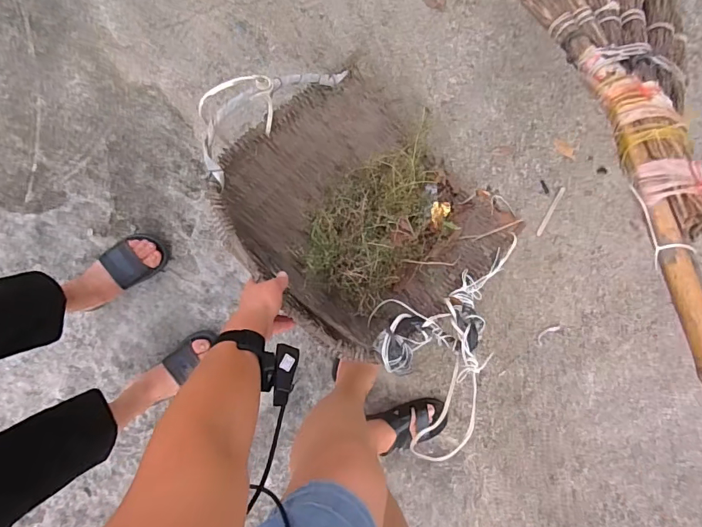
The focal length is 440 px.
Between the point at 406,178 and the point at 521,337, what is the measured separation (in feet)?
1.661

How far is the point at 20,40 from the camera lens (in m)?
1.019

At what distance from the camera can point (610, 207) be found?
0.912 m

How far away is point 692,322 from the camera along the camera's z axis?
433mm

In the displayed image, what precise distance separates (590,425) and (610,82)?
79.2cm

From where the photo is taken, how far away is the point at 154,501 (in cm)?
29.8

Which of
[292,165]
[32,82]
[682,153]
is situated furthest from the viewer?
[32,82]

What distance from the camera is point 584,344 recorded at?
973 millimetres

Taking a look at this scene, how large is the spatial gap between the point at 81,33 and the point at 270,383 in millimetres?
944

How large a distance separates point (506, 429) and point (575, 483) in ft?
0.726

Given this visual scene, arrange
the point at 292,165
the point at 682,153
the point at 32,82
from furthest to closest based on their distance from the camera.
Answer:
the point at 32,82 > the point at 292,165 > the point at 682,153

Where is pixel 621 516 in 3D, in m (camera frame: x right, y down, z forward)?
(0.664, 0.619, 1.037)

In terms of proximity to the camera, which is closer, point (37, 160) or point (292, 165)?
point (292, 165)

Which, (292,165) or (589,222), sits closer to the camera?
(292,165)

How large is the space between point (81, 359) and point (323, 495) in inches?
34.35

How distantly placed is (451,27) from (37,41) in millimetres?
904

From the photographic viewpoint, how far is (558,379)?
993mm

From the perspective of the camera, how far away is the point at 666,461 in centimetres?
100.3

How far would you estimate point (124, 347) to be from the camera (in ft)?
3.569

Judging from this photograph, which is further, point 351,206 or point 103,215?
point 103,215

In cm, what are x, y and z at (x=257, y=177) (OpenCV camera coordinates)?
(-16.1, -15.1, 78.2)

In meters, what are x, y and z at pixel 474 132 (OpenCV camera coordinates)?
(0.264, -0.278, 0.919)

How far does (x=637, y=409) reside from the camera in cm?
99.0
